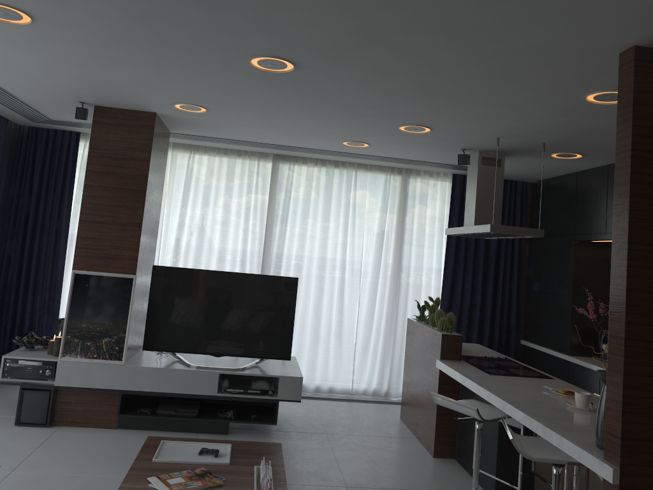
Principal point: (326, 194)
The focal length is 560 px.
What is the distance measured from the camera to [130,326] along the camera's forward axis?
14.9ft

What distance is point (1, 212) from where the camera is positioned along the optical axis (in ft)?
19.0

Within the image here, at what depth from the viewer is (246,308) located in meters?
4.78

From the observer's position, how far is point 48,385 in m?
4.35

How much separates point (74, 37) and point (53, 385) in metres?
2.77

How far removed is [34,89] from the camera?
14.0 ft

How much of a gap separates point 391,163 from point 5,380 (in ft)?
13.3

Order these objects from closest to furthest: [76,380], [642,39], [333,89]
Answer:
[642,39]
[333,89]
[76,380]

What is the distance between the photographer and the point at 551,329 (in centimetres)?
575

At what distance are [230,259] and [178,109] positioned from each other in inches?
86.2

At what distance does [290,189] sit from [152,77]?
2731 mm

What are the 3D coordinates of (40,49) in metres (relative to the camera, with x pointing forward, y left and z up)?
(3.31, 1.68, 0.85)

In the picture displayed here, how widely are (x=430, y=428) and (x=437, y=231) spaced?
2.42 metres

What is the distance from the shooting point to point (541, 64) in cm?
281

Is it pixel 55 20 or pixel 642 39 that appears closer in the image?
pixel 642 39

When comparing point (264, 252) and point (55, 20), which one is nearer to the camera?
point (55, 20)

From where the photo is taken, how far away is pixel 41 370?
440 centimetres

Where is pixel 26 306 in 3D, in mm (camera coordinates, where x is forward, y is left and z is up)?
(5790, 3084, -1149)

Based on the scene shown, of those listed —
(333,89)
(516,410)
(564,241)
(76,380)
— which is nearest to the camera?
(516,410)

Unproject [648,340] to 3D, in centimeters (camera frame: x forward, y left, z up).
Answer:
(236, -135, -61)

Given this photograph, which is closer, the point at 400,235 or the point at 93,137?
the point at 93,137

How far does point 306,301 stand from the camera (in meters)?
6.15

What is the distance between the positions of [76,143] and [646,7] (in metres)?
5.46
